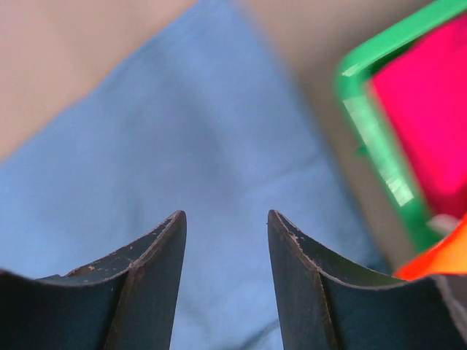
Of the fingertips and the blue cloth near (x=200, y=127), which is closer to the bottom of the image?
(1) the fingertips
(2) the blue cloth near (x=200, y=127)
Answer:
1
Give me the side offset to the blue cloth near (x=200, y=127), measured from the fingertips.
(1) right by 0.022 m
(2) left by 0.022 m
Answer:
2
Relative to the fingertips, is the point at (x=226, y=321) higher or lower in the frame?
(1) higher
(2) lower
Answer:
2
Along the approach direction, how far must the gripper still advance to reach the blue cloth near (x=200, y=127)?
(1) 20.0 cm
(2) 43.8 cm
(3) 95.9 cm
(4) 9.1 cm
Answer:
4
